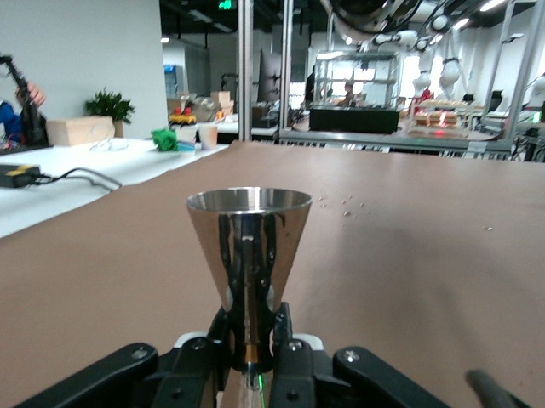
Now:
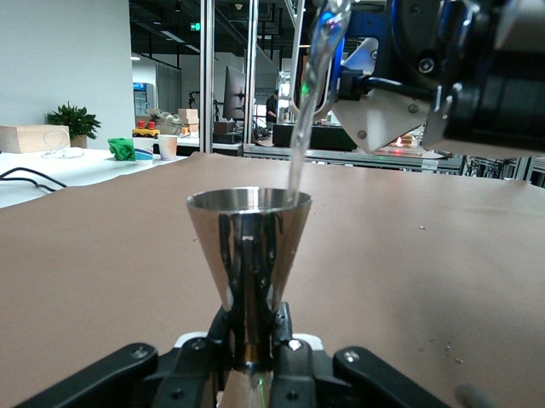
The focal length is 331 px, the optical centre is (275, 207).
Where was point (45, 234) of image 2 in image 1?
[113, 240]
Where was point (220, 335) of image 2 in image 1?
on the gripper
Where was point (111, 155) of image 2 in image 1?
[154, 147]
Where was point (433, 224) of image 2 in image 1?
[496, 224]
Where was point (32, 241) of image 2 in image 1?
[103, 248]
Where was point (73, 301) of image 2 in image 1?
[155, 317]
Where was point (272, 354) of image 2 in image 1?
moved
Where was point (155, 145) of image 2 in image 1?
[196, 136]
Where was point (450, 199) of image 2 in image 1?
[509, 191]
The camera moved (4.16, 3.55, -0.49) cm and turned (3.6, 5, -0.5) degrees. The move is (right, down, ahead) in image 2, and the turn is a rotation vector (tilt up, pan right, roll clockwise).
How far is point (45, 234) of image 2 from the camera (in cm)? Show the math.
Same point in image 1: (113, 240)
Lens distortion: small
Without the rotation = (113, 240) rotated by (-3.6, -5, 0.5) degrees = (74, 262)
Shift in x = 74 − 45 = 29 px
Pixels from centre = 74 − 275 = -201 px
Depth = (focal length × move right − pixels from centre × move ahead) ÷ shift = (331 × 4.16 − (-201) × (-0.49)) ÷ 29 = (1376.96 − 98.49) ÷ 29 = 1278.47 ÷ 29 = 44.1 cm
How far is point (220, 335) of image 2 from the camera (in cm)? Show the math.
Same point in image 1: it moves with the camera, so can't triangulate
Estimated depth ≈ 12.9 cm
